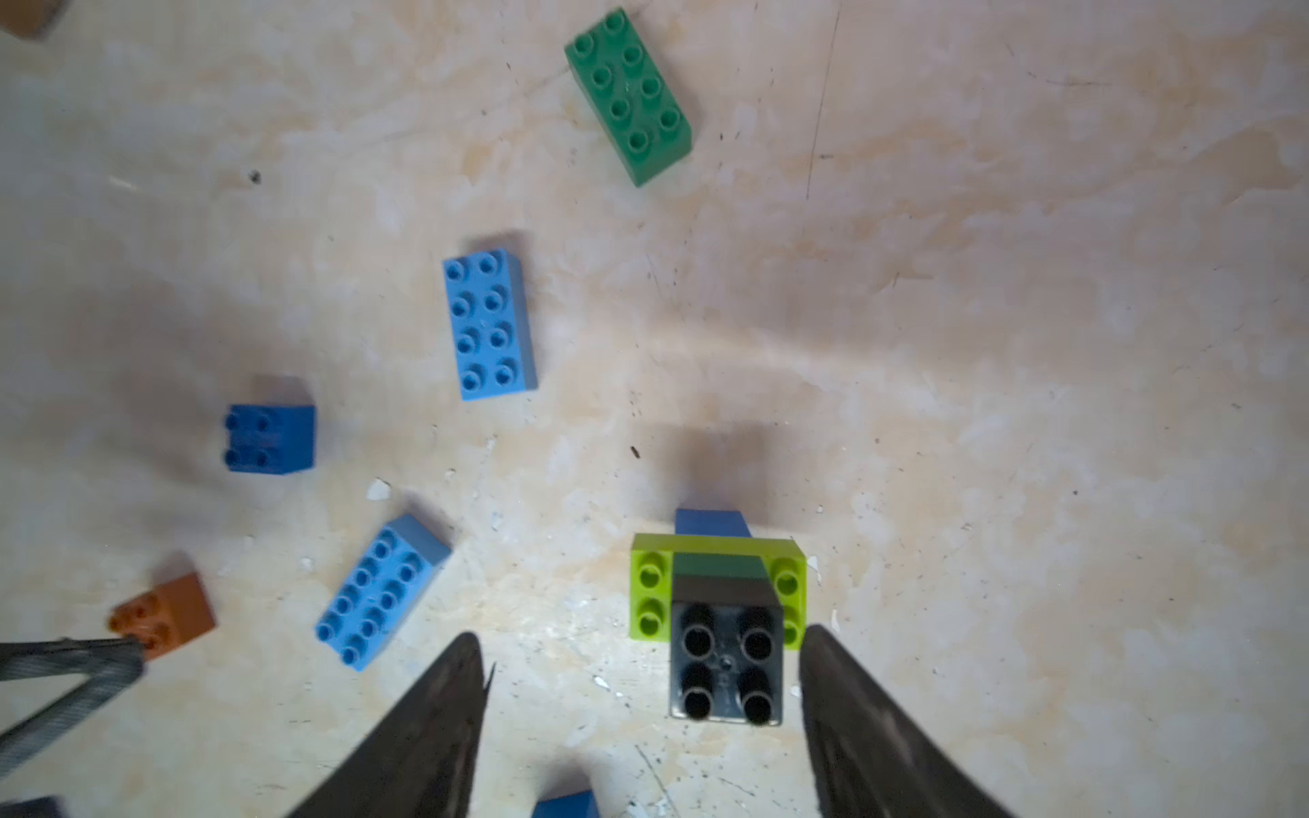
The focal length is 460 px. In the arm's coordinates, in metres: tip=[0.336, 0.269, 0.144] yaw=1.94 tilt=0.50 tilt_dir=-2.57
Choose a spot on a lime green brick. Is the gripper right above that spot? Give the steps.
Lime green brick: at (656, 549)
Spot straight below the gripper: (664, 549)
Offset right in the picture: about -0.004 m
Offset up in the picture: about -0.001 m
Picture right, in the arm's axes = (cos(yaw), sin(yaw)) = (cos(1.94), sin(1.94)) = (-0.361, 0.933)
Picture up, in the arm's axes = (-sin(yaw), cos(yaw)) = (-0.933, -0.361)
Move = offset right * picture right + offset up * picture up = -0.004 * (-0.361, 0.933) + (-0.001) * (-0.933, -0.361) = (0.002, -0.003) m
Goal = tip + move = (0.336, 0.269) + (0.002, -0.003) = (0.338, 0.266) m
Distance to move = sqrt(0.002^2 + (-0.003)^2) = 0.004 m
Lined up (within 0.02 m)? 0.004 < 0.02, so yes
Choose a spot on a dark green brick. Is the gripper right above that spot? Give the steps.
Dark green brick: at (620, 80)
Spot straight below the gripper: (664, 549)
Offset right in the picture: about -0.023 m
Offset up in the picture: about 0.186 m
Picture right, in the arm's axes = (cos(yaw), sin(yaw)) = (cos(1.94), sin(1.94)) = (-0.361, 0.933)
Picture up, in the arm's axes = (-sin(yaw), cos(yaw)) = (-0.933, -0.361)
Move = offset right * picture right + offset up * picture up = -0.023 * (-0.361, 0.933) + 0.186 * (-0.933, -0.361) = (-0.165, -0.089) m
Goal = tip + move = (0.336, 0.269) + (-0.165, -0.089) = (0.171, 0.180) m
Distance to move = sqrt((-0.165)^2 + (-0.089)^2) = 0.187 m
Lined up (within 0.02 m)? 0.187 >= 0.02, so no
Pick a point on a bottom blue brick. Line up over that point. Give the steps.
Bottom blue brick: at (406, 555)
Spot straight below the gripper: (664, 549)
Offset right in the picture: about -0.126 m
Offset up in the picture: about -0.019 m
Picture right, in the arm's axes = (cos(yaw), sin(yaw)) = (cos(1.94), sin(1.94)) = (-0.361, 0.933)
Picture up, in the arm's axes = (-sin(yaw), cos(yaw)) = (-0.933, -0.361)
Move = offset right * picture right + offset up * picture up = -0.126 * (-0.361, 0.933) + (-0.019) * (-0.933, -0.361) = (0.063, -0.111) m
Goal = tip + move = (0.336, 0.269) + (0.063, -0.111) = (0.399, 0.158) m
Distance to move = sqrt(0.063^2 + (-0.111)^2) = 0.128 m
Lined up to begin with (within 0.02 m)? 0.128 >= 0.02, so no
